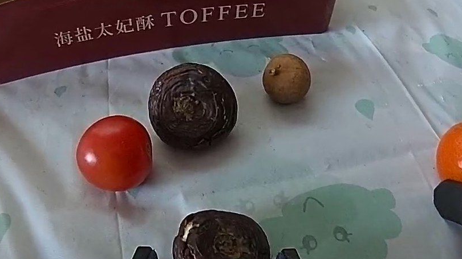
> Which one is more in the foreground, the red tomato @ <116, 146> or the brown longan @ <287, 77>?
A. the red tomato
B. the brown longan
A
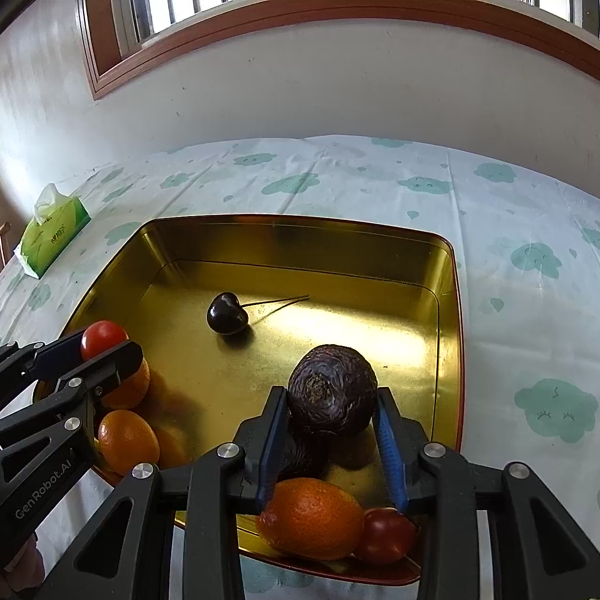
> Which one is more in the foreground, the orange @ <311, 519> or the dark wrinkled passion fruit @ <332, 385>?
A. the orange
B. the dark wrinkled passion fruit
A
